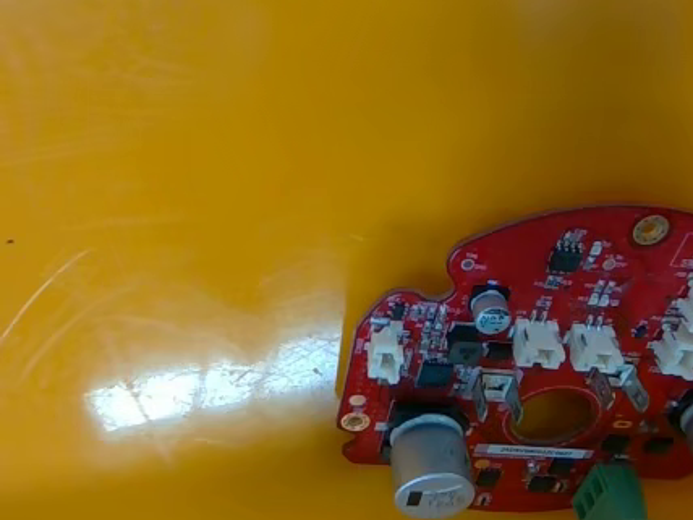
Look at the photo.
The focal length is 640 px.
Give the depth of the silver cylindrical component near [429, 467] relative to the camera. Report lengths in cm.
12.1 cm
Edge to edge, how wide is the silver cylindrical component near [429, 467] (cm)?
1.5 cm
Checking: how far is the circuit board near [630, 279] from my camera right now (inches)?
4.5 in
